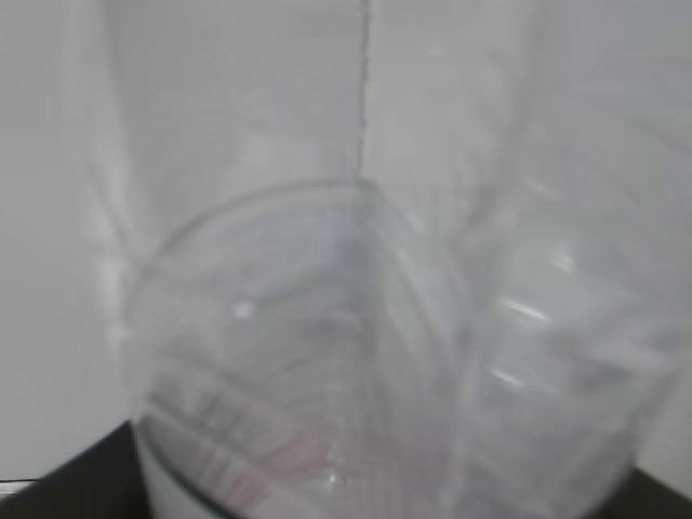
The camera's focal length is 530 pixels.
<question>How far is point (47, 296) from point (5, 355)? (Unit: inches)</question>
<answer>Close to 1.2 in.</answer>
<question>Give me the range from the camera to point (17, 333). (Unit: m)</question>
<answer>Point (17, 333) sits about 0.234 m away.</answer>
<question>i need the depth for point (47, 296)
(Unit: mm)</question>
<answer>237 mm or so.</answer>
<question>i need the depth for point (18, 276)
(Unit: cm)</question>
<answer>23.4 cm.</answer>
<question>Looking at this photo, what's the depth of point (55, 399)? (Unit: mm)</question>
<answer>It's roughly 237 mm from the lens.</answer>
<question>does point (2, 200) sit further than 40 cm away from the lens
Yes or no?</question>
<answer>no</answer>
